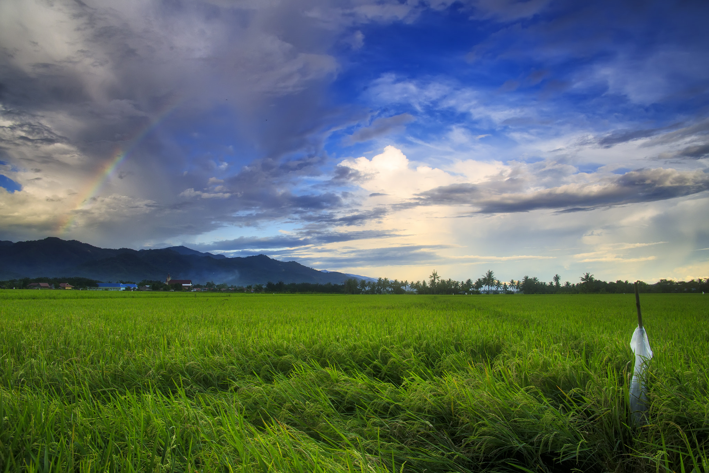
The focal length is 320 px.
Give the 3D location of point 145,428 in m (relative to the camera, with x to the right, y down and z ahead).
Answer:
(-1.70, 1.56, 2.56)

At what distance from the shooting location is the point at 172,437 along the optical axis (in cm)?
230

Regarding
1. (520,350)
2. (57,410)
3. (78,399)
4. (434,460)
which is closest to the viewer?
(434,460)

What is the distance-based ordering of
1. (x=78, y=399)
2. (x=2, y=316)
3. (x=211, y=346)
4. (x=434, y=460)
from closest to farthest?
(x=434, y=460), (x=78, y=399), (x=211, y=346), (x=2, y=316)

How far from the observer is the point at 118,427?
264 cm

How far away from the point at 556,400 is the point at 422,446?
60.2 inches

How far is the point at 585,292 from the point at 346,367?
80651mm

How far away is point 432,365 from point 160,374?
3.89m

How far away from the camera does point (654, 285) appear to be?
369 centimetres

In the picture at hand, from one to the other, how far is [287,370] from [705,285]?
72.4 meters

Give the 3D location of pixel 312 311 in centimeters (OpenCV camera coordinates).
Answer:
(-187, 336, 1411)

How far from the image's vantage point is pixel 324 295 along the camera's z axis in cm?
6419

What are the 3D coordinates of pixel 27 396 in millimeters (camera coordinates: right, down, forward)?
(-2964, 1450, 2857)

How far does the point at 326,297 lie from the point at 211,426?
145ft

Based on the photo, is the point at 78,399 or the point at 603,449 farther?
the point at 78,399

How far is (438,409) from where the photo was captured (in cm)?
286

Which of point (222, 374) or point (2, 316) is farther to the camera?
point (2, 316)

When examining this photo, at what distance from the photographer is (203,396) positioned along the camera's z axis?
12.8ft

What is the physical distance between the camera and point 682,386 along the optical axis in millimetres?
2879

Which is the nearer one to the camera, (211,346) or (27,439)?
(27,439)

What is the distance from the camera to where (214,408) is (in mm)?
3307

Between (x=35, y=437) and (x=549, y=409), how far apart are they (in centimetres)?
394

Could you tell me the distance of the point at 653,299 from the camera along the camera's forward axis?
28984 millimetres
